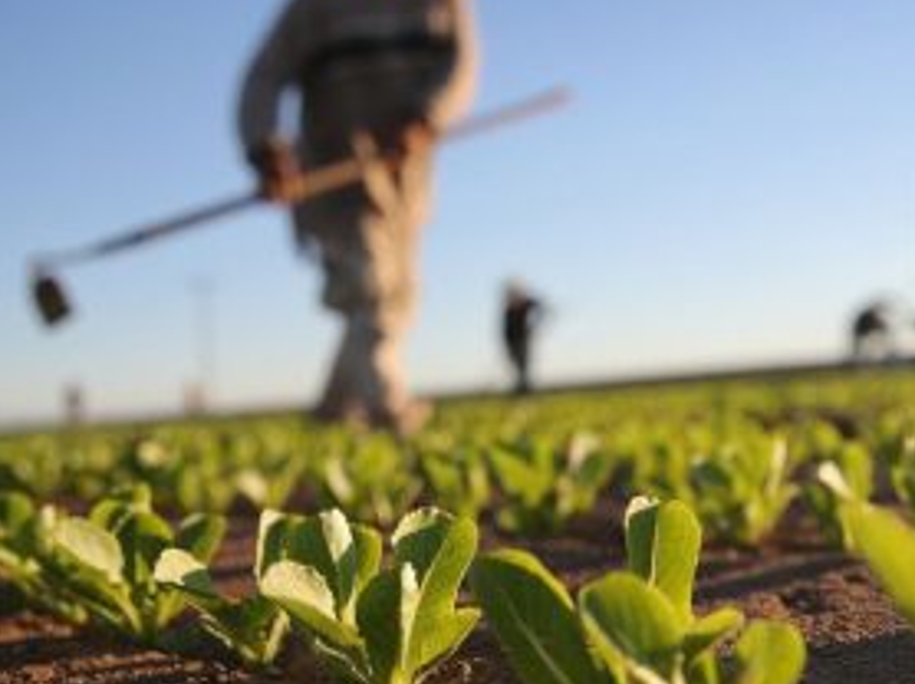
### What's the depth to the long-handled hoe, in metres? Leave out the unit.
3.74

### Quick one: point (320, 31) nearer the lens than point (561, 652)?
Nope

### How far back from the lens is point (360, 244), in metres? Leave out the unit.
4.15

